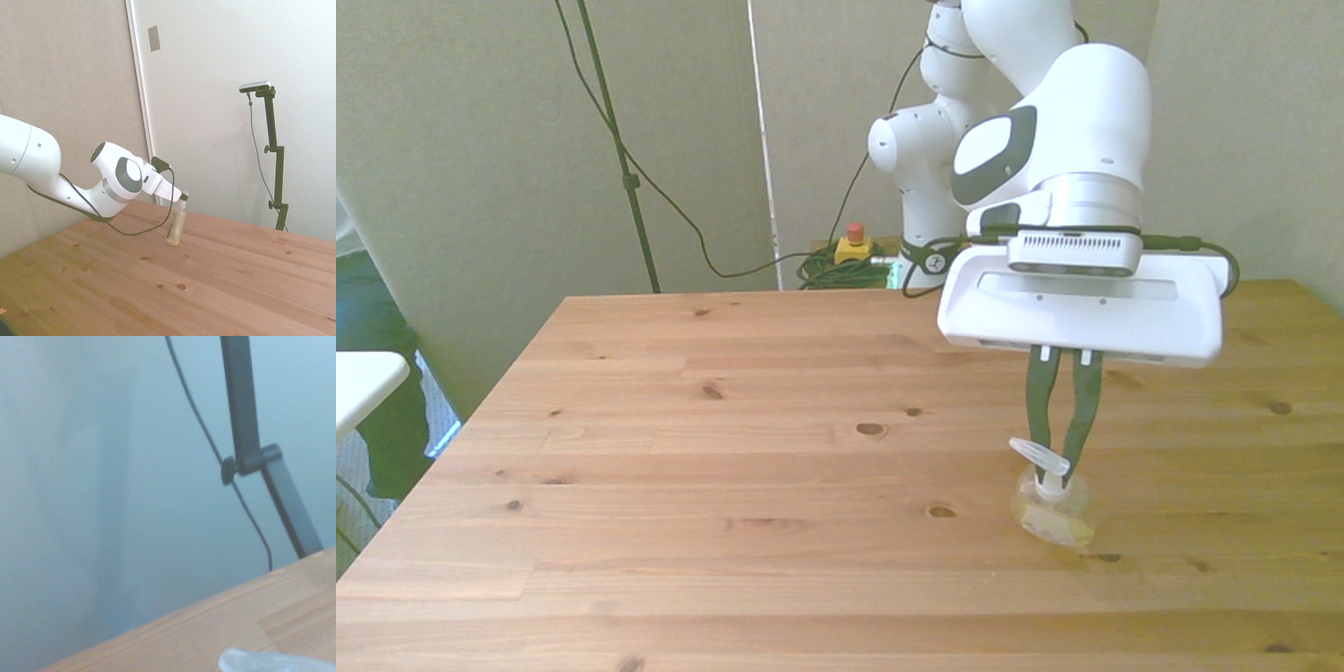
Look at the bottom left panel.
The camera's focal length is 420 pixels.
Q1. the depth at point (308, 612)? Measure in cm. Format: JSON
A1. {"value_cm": 35.8}

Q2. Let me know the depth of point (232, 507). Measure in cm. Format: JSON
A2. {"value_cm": 73.3}

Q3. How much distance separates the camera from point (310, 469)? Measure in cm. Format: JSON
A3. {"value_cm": 75.8}

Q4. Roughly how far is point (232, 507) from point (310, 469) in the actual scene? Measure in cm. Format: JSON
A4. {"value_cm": 15.9}

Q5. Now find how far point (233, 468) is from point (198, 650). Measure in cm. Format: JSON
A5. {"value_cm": 21.4}

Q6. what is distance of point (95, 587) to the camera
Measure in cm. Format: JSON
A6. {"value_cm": 69.1}

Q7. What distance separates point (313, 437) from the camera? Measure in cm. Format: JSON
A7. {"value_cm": 72.1}

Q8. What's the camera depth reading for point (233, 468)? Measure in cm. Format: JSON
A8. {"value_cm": 47.8}

